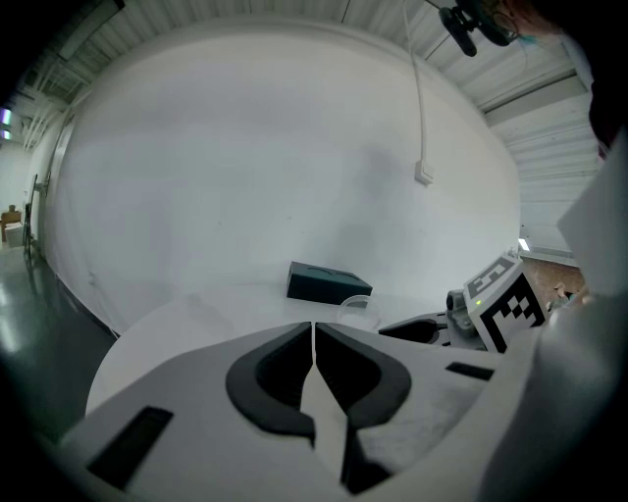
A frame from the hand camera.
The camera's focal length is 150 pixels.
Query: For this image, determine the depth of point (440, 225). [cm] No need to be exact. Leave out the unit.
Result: 60
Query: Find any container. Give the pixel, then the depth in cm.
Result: (355, 306), 41 cm
